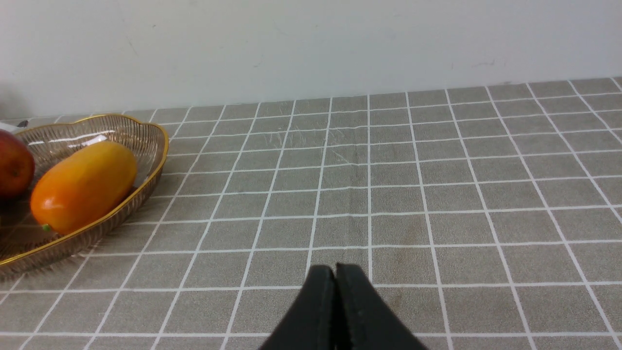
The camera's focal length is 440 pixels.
What's the camera depth reading for the orange fruit at 82,184 in millimetres? Digits only.
Answer:
371
What is the real-world size of the orange fruit at 82,184 at its longest in millimetres? Digits only.
Answer:
107
